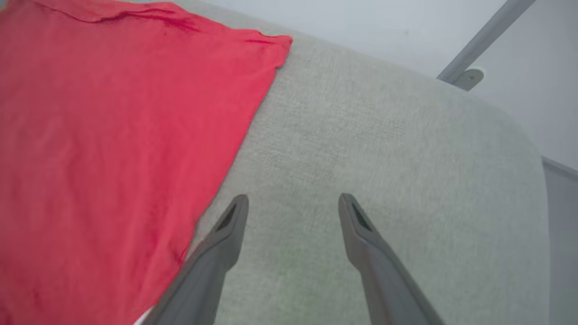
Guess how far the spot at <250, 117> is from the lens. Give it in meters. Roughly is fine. 0.24 m
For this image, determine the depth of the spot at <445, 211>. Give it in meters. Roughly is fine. 0.23 m
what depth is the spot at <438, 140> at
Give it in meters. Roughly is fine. 0.26 m
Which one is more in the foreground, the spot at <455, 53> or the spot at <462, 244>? the spot at <462, 244>
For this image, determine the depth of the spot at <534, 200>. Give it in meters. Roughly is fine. 0.25 m
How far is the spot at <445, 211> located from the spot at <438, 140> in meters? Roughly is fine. 0.08 m
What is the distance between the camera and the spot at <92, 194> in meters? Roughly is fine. 0.20 m
